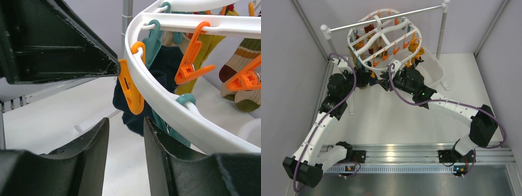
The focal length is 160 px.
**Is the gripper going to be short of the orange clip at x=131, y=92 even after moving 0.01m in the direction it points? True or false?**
True

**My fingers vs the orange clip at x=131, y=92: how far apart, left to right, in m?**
Right by 0.005m

